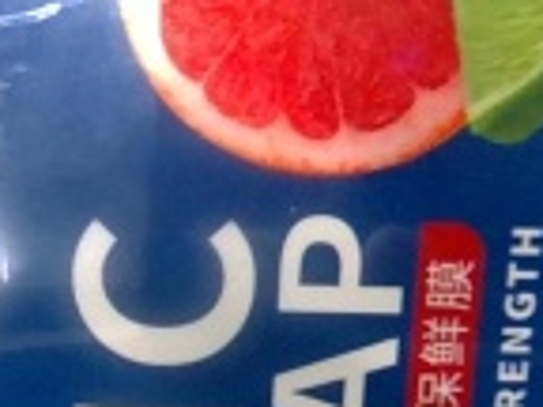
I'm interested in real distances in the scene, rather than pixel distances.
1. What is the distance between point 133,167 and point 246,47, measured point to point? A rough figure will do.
0.01 metres.
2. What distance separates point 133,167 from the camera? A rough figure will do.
0.06 metres.
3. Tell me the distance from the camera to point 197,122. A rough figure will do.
0.06 metres.
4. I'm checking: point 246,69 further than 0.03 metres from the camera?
Yes.
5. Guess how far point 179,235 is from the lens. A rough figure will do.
0.06 metres.
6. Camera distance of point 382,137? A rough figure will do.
0.06 metres.
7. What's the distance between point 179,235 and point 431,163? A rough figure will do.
0.02 metres.
